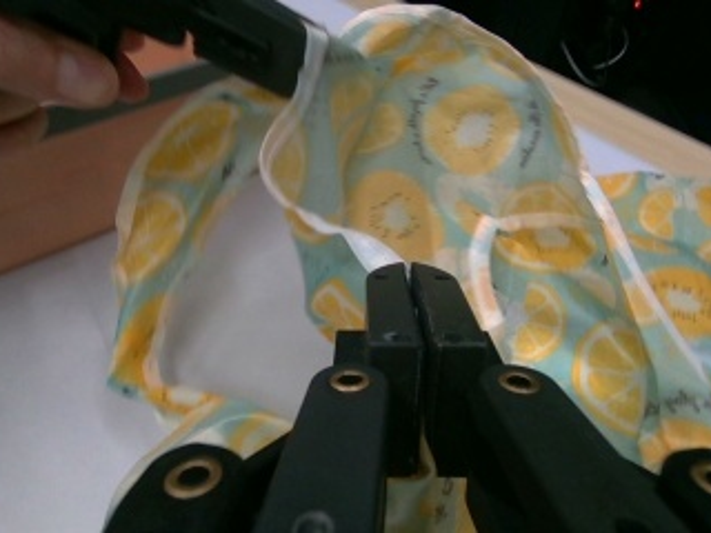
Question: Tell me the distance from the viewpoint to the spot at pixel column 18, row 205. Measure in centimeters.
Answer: 24.2

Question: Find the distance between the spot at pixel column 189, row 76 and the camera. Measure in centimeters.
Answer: 25.2

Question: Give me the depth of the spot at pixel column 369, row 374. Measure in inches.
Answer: 2.8

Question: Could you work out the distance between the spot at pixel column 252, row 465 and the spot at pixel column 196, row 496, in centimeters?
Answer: 0.9

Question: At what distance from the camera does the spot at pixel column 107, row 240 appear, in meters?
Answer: 0.280

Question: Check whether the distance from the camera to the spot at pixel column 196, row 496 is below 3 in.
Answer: yes

